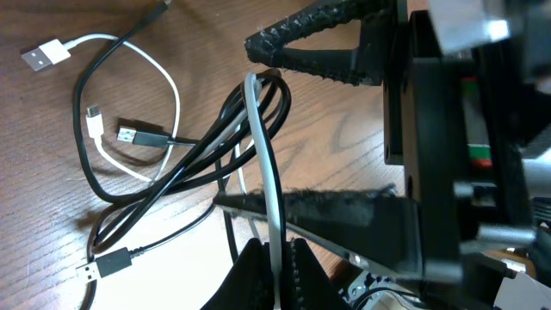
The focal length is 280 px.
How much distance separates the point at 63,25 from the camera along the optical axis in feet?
0.68

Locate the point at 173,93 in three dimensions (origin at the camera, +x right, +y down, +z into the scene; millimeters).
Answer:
(-95, -57, 255)

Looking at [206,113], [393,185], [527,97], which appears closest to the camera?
[527,97]

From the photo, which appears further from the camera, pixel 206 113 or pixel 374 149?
pixel 374 149

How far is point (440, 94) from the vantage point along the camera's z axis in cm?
9.4

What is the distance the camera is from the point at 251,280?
6.6 cm

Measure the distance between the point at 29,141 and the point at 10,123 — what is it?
0.02 meters

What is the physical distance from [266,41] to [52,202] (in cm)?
20.3

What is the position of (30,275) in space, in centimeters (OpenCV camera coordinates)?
(-18.6, 9.0, 20.9)

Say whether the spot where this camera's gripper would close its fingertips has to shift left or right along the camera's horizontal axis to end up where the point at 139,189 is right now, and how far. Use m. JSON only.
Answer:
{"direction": "left", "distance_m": 0.122}

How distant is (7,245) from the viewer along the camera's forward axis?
0.20 meters

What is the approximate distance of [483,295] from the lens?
11.76 inches

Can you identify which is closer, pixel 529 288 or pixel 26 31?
pixel 26 31

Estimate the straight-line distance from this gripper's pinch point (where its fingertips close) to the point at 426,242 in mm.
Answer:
47

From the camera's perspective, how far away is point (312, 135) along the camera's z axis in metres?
0.35

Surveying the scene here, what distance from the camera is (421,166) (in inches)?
3.45

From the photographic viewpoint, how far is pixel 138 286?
0.25 m

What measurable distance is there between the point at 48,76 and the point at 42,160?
2.47 inches

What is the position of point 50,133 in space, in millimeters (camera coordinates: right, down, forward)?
(-171, -16, 208)

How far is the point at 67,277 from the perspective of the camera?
222 millimetres

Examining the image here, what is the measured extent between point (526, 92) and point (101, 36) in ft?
0.87

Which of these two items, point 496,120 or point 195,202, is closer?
point 496,120

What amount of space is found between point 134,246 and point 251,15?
0.829 feet

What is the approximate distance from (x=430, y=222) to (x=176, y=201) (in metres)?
0.23

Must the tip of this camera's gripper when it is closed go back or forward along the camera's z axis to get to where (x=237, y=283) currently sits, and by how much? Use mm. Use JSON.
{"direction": "back", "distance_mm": 31}

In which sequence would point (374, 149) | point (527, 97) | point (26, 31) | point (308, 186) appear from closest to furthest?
point (527, 97) → point (26, 31) → point (308, 186) → point (374, 149)

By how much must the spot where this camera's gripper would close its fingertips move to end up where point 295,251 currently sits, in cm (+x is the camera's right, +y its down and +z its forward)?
(0.6, -0.6, -1.4)
